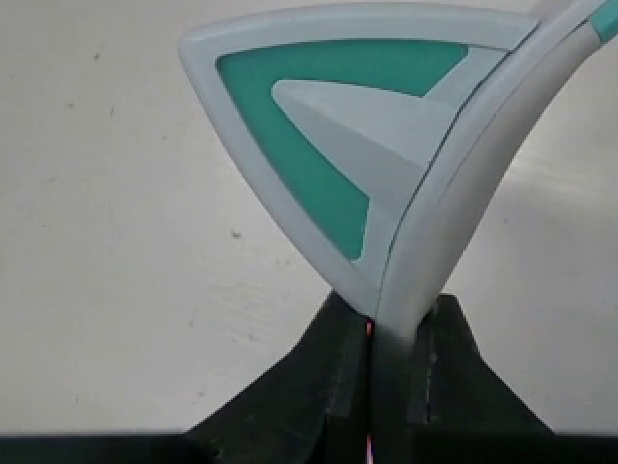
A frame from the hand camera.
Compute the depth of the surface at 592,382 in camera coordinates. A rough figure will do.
35 centimetres.
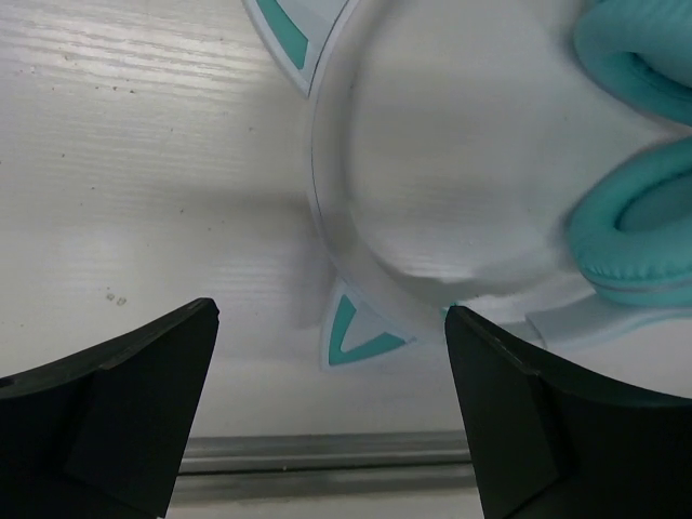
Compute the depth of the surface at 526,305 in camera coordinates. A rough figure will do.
23 centimetres.
